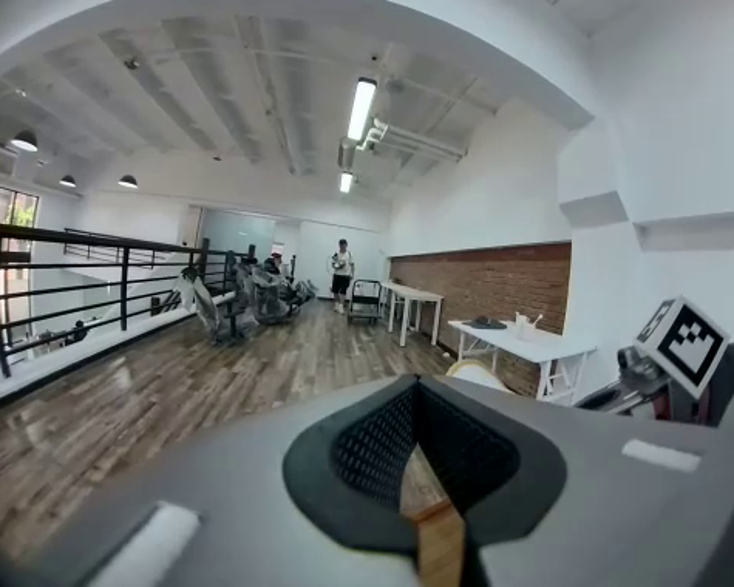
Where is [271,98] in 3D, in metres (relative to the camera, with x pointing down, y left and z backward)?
(-2.751, 1.536, -2.692)

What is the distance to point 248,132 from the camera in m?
4.086

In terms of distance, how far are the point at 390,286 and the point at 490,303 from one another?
2134 millimetres

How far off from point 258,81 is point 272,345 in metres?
3.391

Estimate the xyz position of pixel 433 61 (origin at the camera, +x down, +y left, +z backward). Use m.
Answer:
(-2.397, -0.572, -1.652)

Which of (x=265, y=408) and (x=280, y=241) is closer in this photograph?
(x=265, y=408)

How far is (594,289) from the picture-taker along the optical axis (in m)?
0.985

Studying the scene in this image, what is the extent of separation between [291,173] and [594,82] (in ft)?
19.509

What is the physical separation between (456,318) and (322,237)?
3.992 m

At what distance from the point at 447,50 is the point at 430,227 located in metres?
2.987

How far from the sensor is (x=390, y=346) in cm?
326.6

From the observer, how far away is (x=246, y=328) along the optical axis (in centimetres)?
268.9

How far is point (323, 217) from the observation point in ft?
18.254

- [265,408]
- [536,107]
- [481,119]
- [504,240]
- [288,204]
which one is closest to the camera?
[536,107]

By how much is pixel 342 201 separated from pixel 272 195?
1738 millimetres

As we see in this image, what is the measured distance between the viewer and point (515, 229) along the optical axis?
68.97 inches

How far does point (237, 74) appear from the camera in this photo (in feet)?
7.801

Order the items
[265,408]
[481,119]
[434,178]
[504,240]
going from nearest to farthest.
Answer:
[265,408], [504,240], [481,119], [434,178]

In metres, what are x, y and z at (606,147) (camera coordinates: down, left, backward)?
(-0.779, -1.273, -0.698)

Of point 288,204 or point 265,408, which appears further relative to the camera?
point 288,204

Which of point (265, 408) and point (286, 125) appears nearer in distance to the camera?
point (265, 408)

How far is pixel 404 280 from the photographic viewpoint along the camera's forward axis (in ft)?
16.958

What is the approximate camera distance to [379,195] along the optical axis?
219.01 inches
